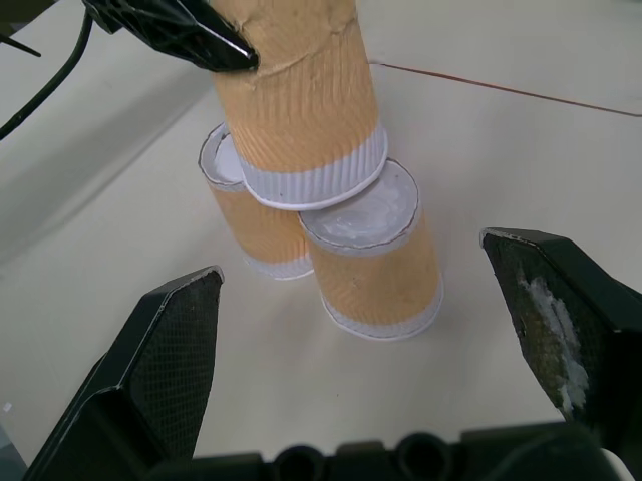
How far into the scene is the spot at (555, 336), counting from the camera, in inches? 2.8 in
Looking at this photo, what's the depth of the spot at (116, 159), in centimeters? 34.6 cm
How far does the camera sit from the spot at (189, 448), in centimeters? 7.2 cm
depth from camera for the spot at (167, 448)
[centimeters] 6.5 cm
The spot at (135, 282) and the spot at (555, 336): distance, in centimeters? 25.8 cm
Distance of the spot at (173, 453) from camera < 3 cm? no
